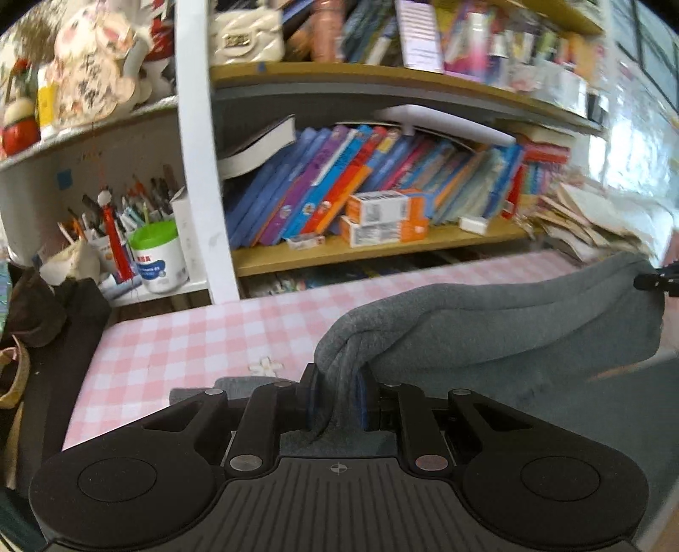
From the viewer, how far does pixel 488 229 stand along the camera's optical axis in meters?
0.606

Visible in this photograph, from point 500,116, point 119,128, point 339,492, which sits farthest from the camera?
point 500,116

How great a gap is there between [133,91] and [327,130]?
30.8cm

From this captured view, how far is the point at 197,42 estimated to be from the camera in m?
0.263

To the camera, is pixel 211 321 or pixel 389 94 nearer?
pixel 211 321

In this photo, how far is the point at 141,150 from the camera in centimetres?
51.1

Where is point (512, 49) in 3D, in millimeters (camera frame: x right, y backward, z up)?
(341, -412, 481)

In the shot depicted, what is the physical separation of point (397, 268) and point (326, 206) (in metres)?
0.169

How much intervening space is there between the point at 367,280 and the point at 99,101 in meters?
0.479

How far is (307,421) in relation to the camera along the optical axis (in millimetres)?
95

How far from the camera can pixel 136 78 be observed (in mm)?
267

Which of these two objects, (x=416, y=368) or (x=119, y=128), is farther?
(x=119, y=128)

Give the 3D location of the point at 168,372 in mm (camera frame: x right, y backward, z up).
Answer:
(-203, -329, -93)

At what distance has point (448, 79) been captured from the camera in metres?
0.399

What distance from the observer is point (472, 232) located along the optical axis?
0.582 meters

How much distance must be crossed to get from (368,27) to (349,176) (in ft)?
0.891

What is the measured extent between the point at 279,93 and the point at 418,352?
48.2cm

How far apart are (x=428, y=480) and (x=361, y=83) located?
22.05 inches

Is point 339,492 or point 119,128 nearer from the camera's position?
point 339,492

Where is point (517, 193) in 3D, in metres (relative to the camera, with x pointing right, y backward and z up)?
(0.421, -0.639, 0.237)

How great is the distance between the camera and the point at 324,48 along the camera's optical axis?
34.5 cm

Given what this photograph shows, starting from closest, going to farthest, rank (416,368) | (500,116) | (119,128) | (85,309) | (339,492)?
(339,492), (416,368), (85,309), (119,128), (500,116)

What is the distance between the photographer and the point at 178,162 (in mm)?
506
